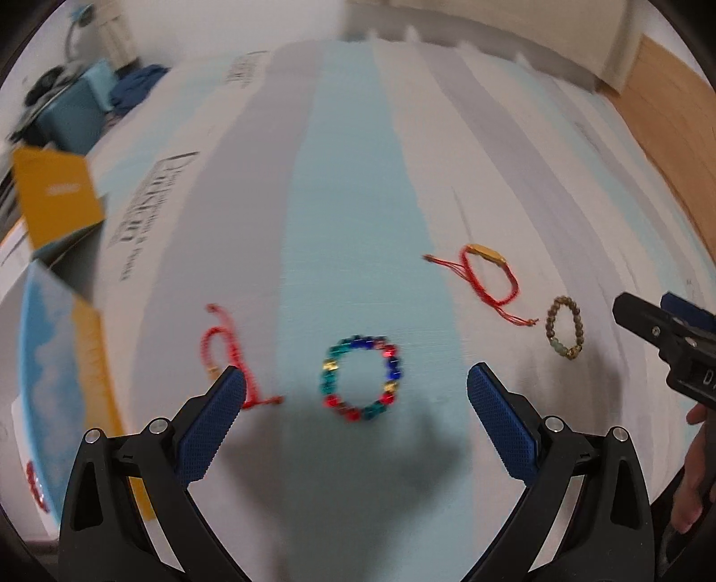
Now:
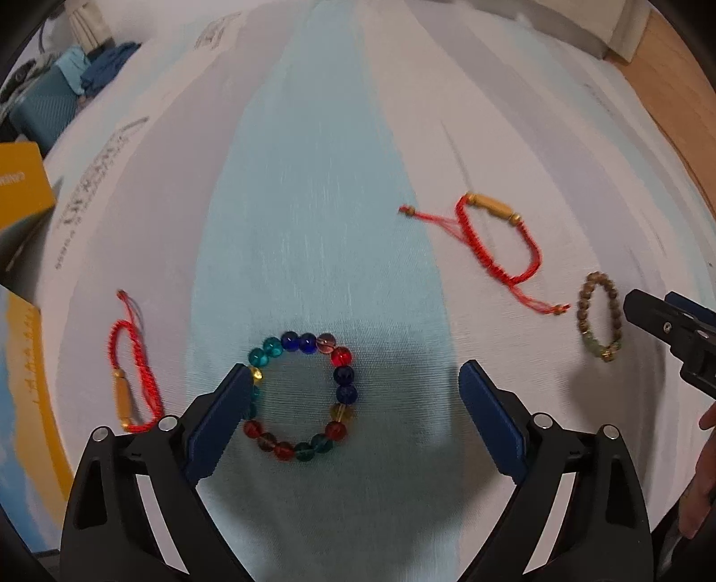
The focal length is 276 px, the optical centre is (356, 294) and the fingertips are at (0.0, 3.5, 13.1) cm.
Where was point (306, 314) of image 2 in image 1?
[364, 324]
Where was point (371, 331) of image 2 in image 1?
[408, 335]
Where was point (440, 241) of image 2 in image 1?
[449, 277]
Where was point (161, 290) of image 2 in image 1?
[250, 305]
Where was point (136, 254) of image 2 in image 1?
[219, 275]
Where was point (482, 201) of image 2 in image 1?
[478, 250]
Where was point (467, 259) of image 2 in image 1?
[467, 290]
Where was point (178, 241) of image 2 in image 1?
[259, 268]
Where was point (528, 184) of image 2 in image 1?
[514, 232]
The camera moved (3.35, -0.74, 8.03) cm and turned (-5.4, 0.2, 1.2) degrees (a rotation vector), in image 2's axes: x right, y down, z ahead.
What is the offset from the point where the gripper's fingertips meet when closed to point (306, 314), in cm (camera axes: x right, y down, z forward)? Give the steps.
Same point in image 1: (364, 324)
Lens distortion: small
Without the rotation = (364, 324) rotated by (5.4, -0.2, -1.2) degrees = (363, 298)
Parallax in x = 363 − 306 = 57 px
Pixels from centre = 363 − 356 = 7 px
Depth = (focal length × move right − pixels from centre × move ahead) / parallax = (276 × 3.35 − 7 × 8.03) / 57 = (924.6 − 56.21) / 57 = 868.39 / 57 = 15.2 cm
Right of the camera = (x − centre x) × depth / focal length = (306 − 356) × 15.2 / 276 = -2.8 cm
Down from the camera = (y − centre y) × depth / focal length = (314 − 294) × 15.2 / 276 = 1.1 cm
From the fingertips = (right, down, depth) − fingertips = (-2.8, 1.1, 15.2) − (0.0, 3.5, 13.1) = (-2.8, -2.4, 2.1) cm
Would the fingertips close on that exact spot? no
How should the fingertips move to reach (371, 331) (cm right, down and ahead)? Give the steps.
Same point in image 1: (408, 335)
Lens distortion: small
Without the rotation = (408, 335) rotated by (5.4, -0.2, -1.2) degrees = (407, 308)
Parallax in x = 407 − 371 = 36 px
Pixels from centre = 407 − 356 = 51 px
Depth = (focal length × move right − pixels from centre × move ahead) / parallax = (276 × 3.35 − 51 × 8.03) / 36 = (924.6 − 409.53) / 36 = 515.07 / 36 = 14.3 cm
Right of the camera = (x − centre x) × depth / focal length = (371 − 356) × 14.3 / 276 = 0.8 cm
Down from the camera = (y − centre y) × depth / focal length = (331 − 294) × 14.3 / 276 = 1.9 cm
From the fingertips = (right, down, depth) − fingertips = (0.8, 1.9, 14.3) − (0.0, 3.5, 13.1) = (0.8, -1.6, 1.2) cm
Would the fingertips close on that exact spot? no
